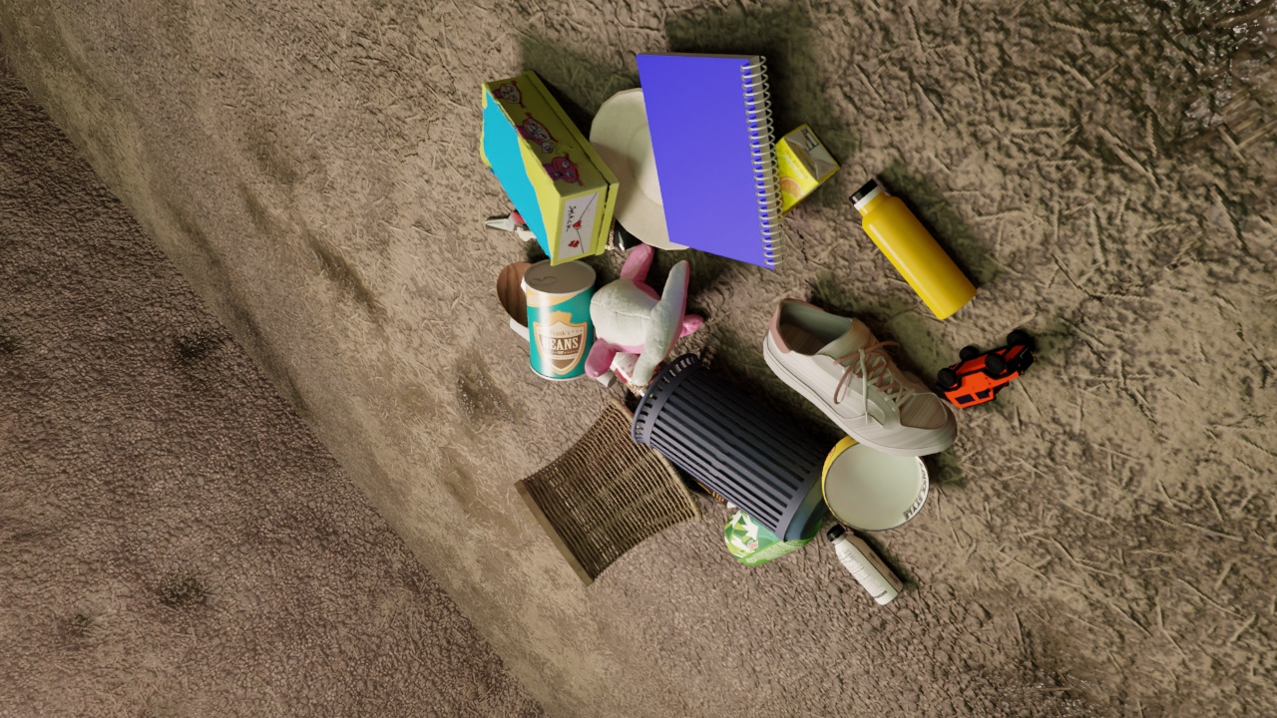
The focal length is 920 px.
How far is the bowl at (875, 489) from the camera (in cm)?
104.8
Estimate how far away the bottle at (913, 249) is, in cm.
85.7
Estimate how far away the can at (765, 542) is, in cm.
126.3
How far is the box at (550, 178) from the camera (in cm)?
111.0
